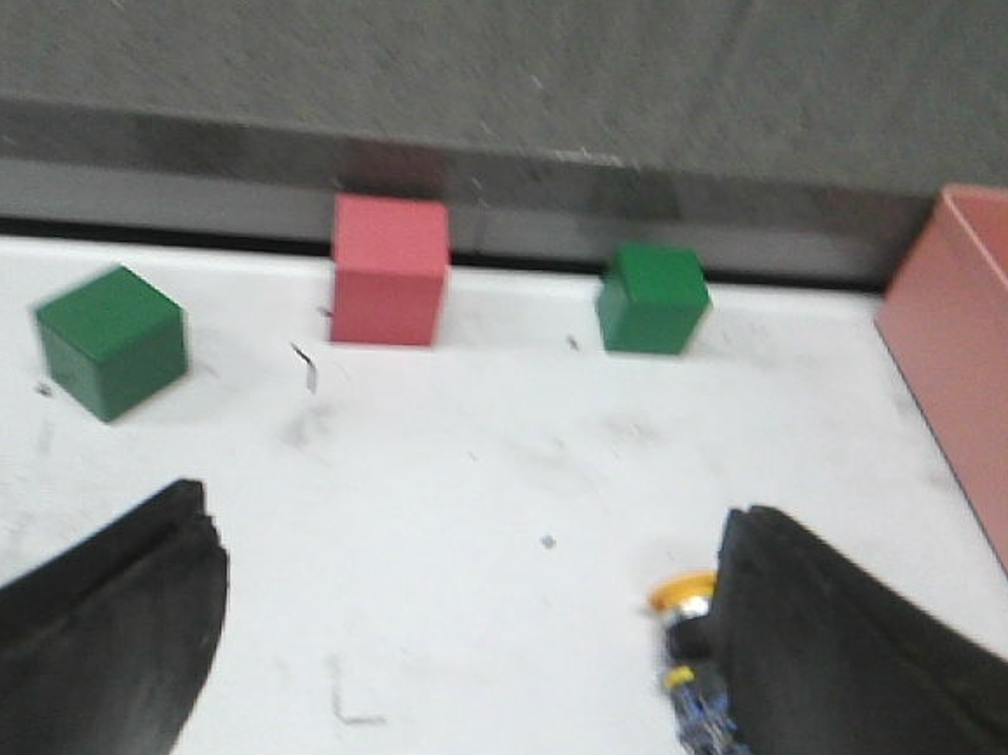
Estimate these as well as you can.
i wonder if the green cube at (112, 333) is wider than 3 centimeters
Answer:
Yes
Tell me how far into the scene the green cube at (112, 333) sits, measured from the camera. [cm] Just the number.
Answer:
38.5
